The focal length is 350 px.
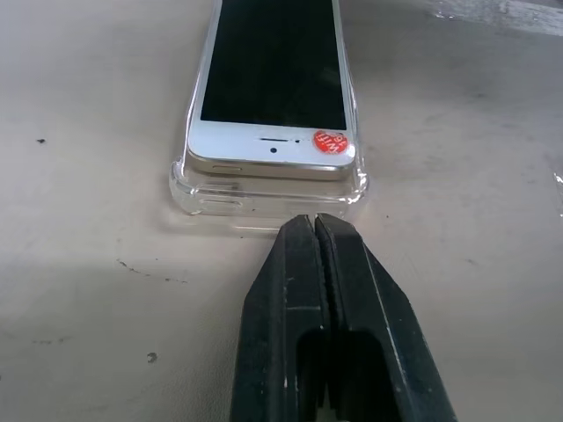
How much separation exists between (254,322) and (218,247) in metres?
0.046

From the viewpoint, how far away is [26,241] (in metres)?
0.099

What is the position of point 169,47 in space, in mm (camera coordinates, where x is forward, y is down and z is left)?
(148, -71, 48)

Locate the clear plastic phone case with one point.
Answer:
(204, 198)

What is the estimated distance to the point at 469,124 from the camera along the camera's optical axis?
0.453 ft

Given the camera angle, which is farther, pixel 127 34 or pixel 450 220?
pixel 127 34

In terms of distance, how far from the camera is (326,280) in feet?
0.223

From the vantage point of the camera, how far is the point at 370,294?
0.210ft

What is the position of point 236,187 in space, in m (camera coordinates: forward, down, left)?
(0.104, -0.007, 0.014)

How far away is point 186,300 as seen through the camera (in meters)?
0.094

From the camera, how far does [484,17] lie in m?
0.186

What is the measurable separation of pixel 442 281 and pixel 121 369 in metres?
0.089

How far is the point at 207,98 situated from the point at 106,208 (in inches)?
1.87

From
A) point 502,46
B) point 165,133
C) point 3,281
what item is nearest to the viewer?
point 3,281

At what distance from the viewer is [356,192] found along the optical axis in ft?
0.355

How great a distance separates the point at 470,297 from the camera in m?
0.099

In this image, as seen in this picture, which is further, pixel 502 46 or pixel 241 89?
pixel 502 46

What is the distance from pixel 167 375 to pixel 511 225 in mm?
114
